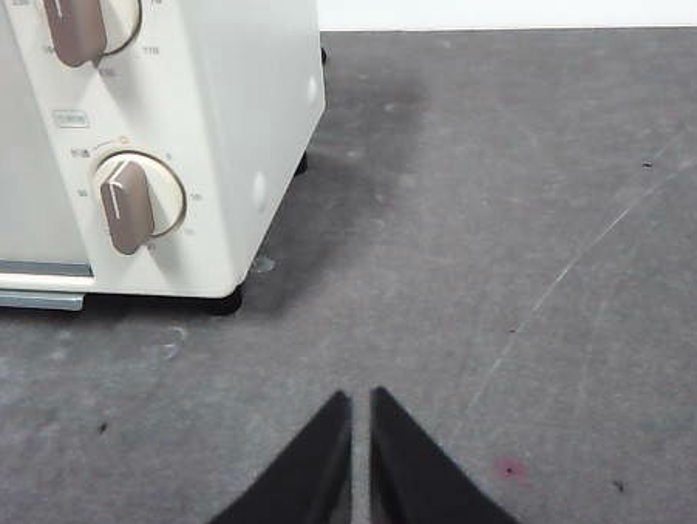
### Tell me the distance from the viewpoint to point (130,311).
That's 0.340 m.

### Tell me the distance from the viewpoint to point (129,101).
That's 0.250 m.

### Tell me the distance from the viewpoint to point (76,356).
That's 0.315 m.

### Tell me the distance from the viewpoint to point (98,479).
That's 0.258 m.

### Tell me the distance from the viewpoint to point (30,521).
That's 0.245 m.

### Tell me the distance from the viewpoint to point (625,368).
That's 0.288 m.

